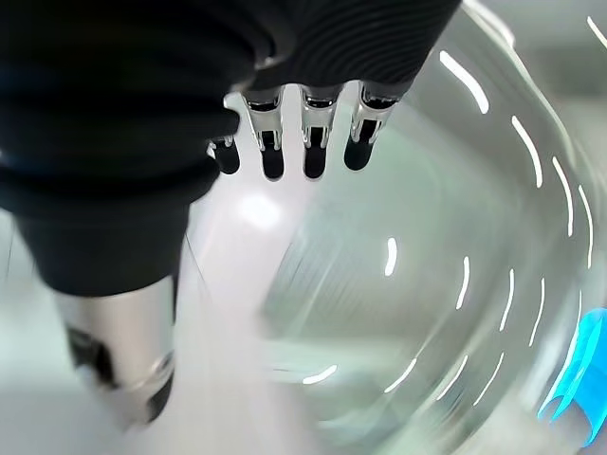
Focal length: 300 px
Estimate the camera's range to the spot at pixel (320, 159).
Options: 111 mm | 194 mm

194 mm

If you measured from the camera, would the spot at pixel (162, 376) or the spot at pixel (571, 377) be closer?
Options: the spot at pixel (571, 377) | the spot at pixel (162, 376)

the spot at pixel (162, 376)

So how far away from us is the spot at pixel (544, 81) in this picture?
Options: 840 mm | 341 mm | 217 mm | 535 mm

341 mm

